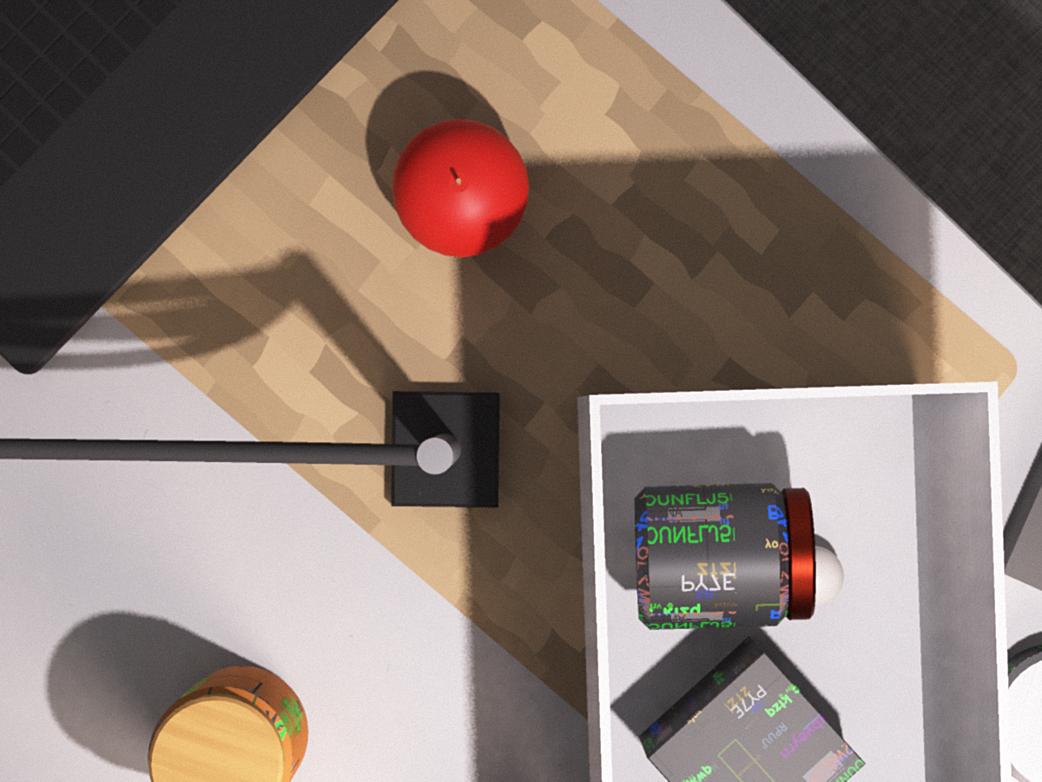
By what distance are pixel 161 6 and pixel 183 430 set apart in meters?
0.25

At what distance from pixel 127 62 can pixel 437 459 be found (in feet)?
1.13

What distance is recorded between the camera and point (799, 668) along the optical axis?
1.35 m

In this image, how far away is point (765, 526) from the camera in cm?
124.9

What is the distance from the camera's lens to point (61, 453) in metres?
1.18

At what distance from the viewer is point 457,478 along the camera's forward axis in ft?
4.38

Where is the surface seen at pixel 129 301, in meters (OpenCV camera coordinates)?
(-0.229, -0.052, 1.352)

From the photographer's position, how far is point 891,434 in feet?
4.43

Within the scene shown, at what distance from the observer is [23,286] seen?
4.395 feet

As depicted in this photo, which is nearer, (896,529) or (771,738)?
(771,738)

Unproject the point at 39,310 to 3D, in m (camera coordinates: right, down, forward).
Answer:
(-0.279, -0.047, 1.339)

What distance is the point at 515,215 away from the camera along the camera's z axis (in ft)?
4.27

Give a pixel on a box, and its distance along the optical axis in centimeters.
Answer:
[747, 729], 126.4 centimeters

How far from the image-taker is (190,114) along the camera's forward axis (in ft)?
4.40

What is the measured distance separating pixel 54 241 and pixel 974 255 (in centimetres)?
53.7

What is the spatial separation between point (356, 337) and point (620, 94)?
210 mm

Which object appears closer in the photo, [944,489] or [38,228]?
[944,489]
